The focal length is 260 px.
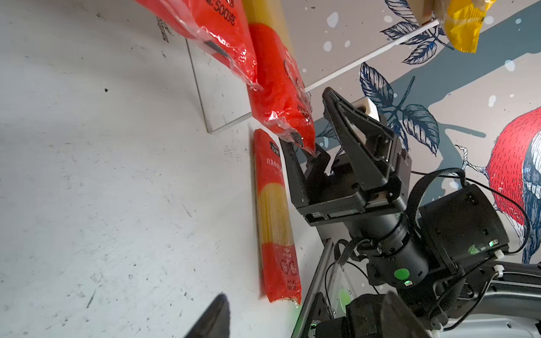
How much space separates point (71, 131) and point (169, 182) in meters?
0.100

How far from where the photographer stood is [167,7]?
0.359ft

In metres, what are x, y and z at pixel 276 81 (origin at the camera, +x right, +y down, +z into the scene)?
(0.005, -0.056, 0.174)

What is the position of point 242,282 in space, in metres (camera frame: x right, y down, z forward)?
(-0.033, 0.139, 0.359)

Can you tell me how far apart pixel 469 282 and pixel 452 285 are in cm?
3.4

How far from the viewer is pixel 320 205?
0.753 ft

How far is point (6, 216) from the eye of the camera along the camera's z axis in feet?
0.631

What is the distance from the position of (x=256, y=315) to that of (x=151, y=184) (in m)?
0.206

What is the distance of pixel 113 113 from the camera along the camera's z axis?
11.21 inches

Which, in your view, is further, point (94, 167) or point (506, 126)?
point (506, 126)

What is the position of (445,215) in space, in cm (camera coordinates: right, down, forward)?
(16.7, 4.2, 22.9)

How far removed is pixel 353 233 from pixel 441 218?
8.6 centimetres

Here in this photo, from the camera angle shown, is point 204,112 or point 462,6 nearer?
point 462,6

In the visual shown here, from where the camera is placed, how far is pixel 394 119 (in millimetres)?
613

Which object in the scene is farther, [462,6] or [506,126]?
[506,126]

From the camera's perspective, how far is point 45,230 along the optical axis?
20.7 centimetres

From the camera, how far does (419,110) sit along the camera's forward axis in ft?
1.916

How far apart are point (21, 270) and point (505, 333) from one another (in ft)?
1.676

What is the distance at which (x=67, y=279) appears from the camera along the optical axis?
20.7 cm

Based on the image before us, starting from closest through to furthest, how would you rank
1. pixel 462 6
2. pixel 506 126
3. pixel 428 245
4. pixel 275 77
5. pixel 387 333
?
pixel 387 333 → pixel 275 77 → pixel 462 6 → pixel 428 245 → pixel 506 126

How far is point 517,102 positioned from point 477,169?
0.160m

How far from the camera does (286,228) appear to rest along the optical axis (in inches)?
17.88

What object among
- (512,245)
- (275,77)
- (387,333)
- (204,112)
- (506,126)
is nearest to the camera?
(387,333)
